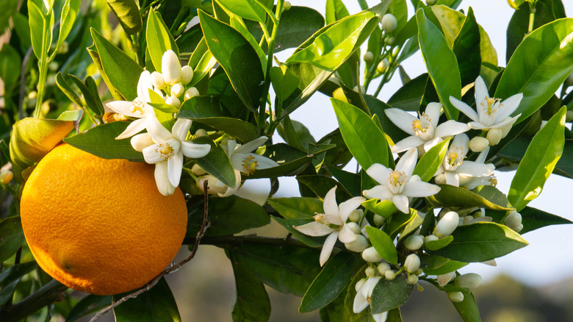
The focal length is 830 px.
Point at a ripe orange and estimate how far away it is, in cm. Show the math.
Position in the image: (99, 220)
Edge pixels: (23, 191), (175, 251)
Span in pixels = √((175 − 23)² + (251 − 191)²) = 163 px
Actual span ≈ 7.8 cm
Depth = focal length × actual span ÷ span in pixels = 830 × 7.8 ÷ 163 = 39.7 cm
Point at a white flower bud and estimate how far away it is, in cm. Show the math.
Position in the image: (170, 68)
Edge pixels: (169, 49), (173, 84)
Span in pixels = √((173 − 169)² + (84 − 49)²) = 35 px
Actual span ≈ 1.6 cm
Depth = focal length × actual span ÷ span in pixels = 830 × 1.6 ÷ 35 = 37.9 cm
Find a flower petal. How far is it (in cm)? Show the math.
Position in the image: (328, 248)
Edge pixels: (320, 265), (335, 231)
Span in pixels = √((335 − 320)² + (265 − 231)²) = 37 px
Actual span ≈ 1.8 cm
Depth = focal length × actual span ÷ span in pixels = 830 × 1.8 ÷ 37 = 40.4 cm
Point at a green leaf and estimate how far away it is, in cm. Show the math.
Position in the image: (439, 62)
Edge pixels: (422, 9), (457, 117)
Span in pixels = √((457 − 422)² + (117 − 9)²) = 114 px
Actual span ≈ 5.6 cm
Depth = focal length × actual span ÷ span in pixels = 830 × 5.6 ÷ 114 = 40.8 cm
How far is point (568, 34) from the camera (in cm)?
40.7
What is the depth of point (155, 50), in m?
0.402
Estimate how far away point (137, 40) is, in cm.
46.7
